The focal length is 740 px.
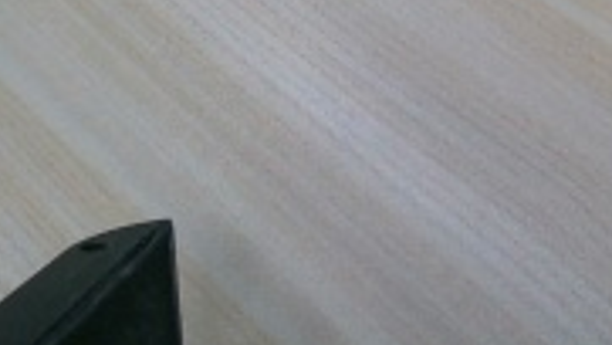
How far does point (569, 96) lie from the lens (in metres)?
0.13

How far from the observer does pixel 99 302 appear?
7.3 centimetres

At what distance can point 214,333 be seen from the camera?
0.376ft

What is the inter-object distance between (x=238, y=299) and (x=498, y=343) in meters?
0.04

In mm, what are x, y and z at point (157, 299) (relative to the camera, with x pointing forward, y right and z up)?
(85, -16, -14)

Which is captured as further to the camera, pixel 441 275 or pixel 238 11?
pixel 238 11

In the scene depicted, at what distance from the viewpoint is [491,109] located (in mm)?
127

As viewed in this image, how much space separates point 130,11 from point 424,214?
0.07 meters

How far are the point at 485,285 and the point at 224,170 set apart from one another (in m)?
0.05

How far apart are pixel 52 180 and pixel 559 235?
85 mm

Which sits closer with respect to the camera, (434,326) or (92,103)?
(434,326)

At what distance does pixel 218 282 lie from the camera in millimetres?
118

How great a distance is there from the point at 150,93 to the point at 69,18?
2.4cm

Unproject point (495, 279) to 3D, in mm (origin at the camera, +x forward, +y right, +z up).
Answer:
(113, 30, -17)

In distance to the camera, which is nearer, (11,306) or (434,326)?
(11,306)

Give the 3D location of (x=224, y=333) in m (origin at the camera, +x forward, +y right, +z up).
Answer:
(0.114, -0.012, -0.025)

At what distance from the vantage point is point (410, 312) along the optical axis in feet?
0.37

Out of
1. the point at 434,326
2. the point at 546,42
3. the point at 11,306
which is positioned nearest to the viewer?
the point at 11,306

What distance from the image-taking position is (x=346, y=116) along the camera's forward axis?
12.9 centimetres

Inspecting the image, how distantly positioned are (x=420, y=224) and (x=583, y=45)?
0.156 ft

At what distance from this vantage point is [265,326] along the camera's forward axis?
0.374ft

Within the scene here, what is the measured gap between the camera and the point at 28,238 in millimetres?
125

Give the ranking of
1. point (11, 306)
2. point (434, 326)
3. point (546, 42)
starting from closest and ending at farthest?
1. point (11, 306)
2. point (434, 326)
3. point (546, 42)
